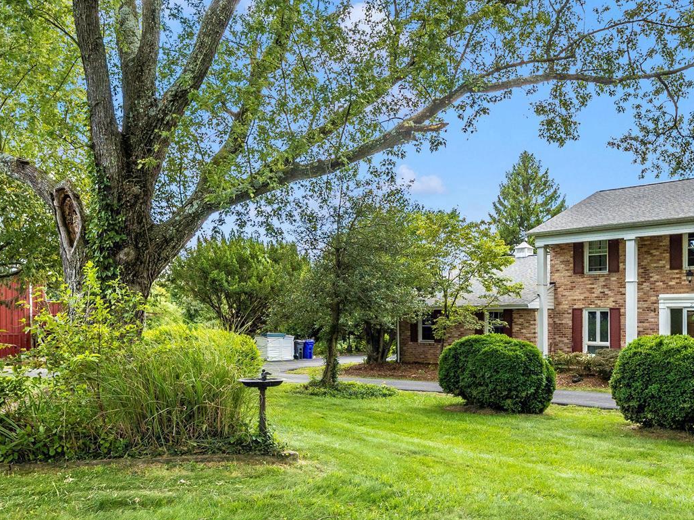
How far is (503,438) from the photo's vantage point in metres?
8.29

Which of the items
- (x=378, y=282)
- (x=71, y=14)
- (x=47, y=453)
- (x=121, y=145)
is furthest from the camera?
(x=378, y=282)

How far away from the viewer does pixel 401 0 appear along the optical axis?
8.49 metres

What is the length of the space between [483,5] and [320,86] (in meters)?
2.52

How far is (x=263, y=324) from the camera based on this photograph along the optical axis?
25.9 metres

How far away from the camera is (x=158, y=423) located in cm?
605

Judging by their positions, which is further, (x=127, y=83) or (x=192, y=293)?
(x=192, y=293)

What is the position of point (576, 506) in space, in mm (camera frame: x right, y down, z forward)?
(1930, 2069, 4653)

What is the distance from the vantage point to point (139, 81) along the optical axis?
770 cm

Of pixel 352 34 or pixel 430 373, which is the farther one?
pixel 430 373

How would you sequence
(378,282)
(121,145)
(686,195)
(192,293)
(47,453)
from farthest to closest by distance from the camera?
(192,293)
(686,195)
(378,282)
(121,145)
(47,453)

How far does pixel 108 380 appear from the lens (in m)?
5.90

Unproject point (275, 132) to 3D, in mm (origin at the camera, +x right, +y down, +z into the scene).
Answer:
(-925, -1665, 7682)

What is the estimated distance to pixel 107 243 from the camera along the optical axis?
7.39 meters

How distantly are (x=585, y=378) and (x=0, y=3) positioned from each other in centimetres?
1707

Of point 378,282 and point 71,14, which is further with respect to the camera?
point 378,282

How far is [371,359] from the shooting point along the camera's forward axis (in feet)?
80.1

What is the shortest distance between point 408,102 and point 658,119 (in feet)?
12.7

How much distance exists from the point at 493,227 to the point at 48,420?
17.2 m

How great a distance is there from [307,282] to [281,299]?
1456 millimetres

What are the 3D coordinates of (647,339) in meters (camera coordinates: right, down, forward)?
(5.02, 1.33, 9.31)

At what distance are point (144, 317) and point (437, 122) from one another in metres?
4.96

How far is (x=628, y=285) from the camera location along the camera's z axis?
18306 mm
